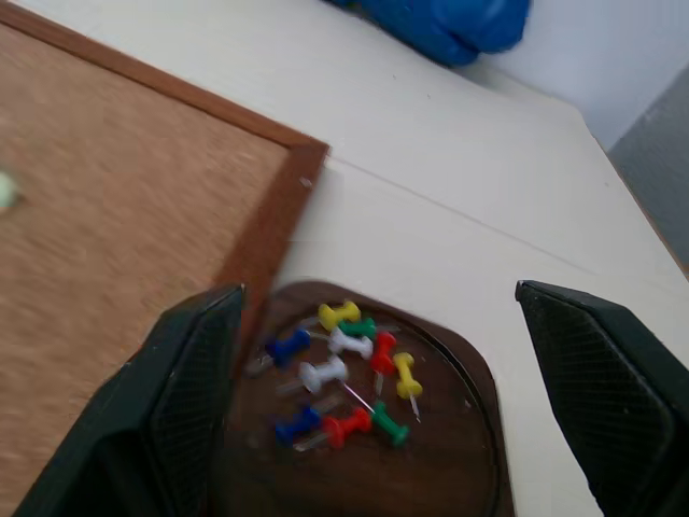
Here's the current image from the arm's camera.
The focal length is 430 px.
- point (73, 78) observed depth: 18.5 cm
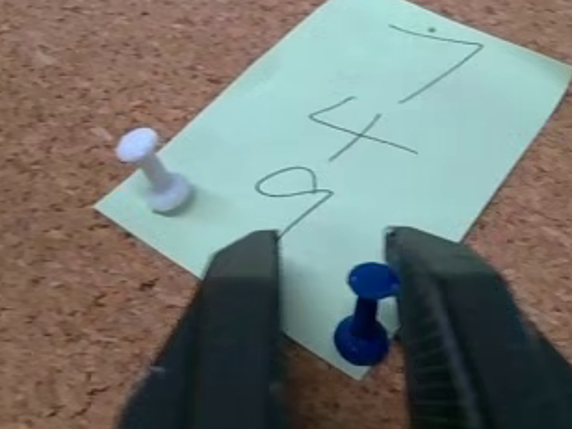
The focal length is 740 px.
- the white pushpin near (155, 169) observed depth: 11.2 cm
